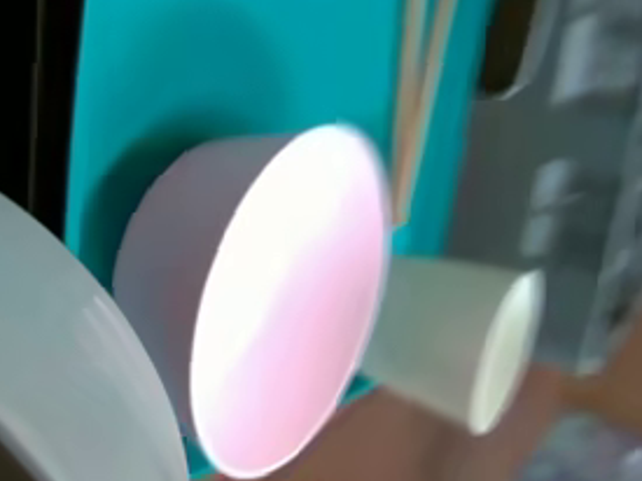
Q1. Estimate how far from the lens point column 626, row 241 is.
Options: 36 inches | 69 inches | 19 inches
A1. 19 inches

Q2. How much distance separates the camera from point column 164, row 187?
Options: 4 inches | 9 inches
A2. 9 inches

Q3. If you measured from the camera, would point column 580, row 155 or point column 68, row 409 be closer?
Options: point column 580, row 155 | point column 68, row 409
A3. point column 68, row 409

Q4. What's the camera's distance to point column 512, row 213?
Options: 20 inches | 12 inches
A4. 20 inches

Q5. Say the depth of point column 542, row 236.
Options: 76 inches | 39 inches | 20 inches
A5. 20 inches

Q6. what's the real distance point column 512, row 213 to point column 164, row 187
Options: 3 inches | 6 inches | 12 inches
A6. 12 inches

